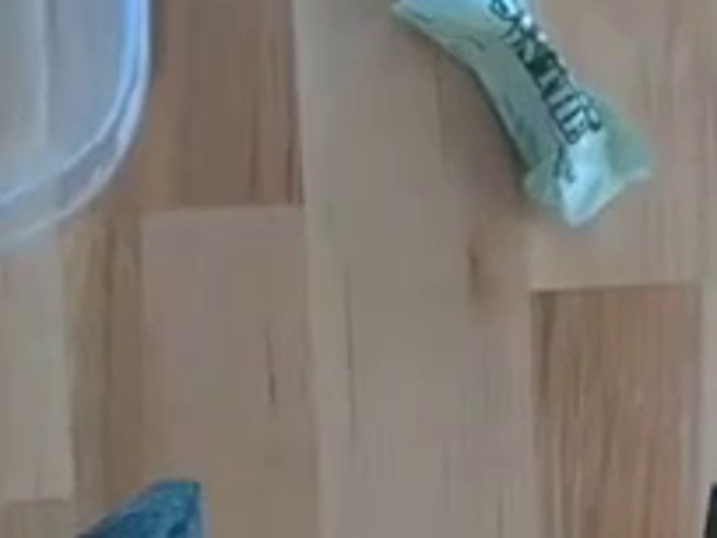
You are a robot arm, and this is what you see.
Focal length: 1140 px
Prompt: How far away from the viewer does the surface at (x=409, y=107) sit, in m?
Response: ~0.216 m

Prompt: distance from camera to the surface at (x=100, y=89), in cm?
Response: ~20.0 cm

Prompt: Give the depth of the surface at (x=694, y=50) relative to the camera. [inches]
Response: ~9.2 in

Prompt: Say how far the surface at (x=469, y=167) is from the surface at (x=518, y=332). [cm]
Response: ~3.3 cm

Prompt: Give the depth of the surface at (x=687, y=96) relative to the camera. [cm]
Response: ~23.3 cm

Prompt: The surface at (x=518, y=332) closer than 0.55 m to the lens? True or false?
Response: true

